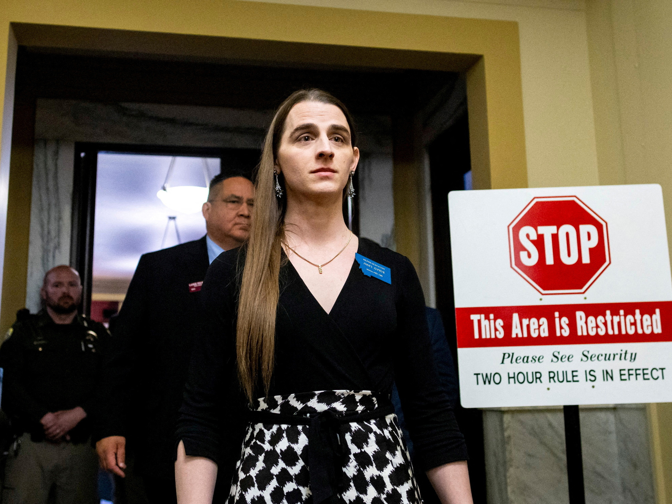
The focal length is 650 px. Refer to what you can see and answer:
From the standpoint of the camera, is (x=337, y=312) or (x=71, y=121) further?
(x=71, y=121)

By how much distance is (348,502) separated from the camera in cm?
115

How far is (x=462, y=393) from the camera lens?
1.93 m

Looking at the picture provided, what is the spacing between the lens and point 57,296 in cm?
391

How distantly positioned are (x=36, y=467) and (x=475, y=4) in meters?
3.38

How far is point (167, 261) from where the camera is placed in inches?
98.2

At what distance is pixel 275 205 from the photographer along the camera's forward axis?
1396 mm

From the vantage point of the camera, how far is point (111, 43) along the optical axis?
9.78 ft

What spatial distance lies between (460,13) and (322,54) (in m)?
0.70

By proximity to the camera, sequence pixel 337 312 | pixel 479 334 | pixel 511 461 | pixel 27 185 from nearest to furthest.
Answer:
1. pixel 337 312
2. pixel 479 334
3. pixel 511 461
4. pixel 27 185

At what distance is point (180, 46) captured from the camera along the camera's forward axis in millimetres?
3024

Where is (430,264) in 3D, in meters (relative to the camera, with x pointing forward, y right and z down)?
(4.52, 0.65, 0.09)

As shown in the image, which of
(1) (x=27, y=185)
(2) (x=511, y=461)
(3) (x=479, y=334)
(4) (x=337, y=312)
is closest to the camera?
(4) (x=337, y=312)

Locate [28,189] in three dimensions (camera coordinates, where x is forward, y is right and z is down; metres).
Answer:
(4.32, -2.06, -0.42)

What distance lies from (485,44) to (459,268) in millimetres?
1587

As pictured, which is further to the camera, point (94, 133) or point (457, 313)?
point (94, 133)

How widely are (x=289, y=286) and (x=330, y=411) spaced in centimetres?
25

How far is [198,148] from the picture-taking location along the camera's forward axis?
15.2 ft

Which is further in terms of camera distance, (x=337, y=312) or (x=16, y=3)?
(x=16, y=3)

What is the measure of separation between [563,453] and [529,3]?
2.14 m

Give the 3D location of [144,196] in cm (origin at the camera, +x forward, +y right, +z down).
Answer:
(710, -210, -61)

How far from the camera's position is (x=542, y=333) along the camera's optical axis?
6.40 ft

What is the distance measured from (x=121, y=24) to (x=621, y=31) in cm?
223
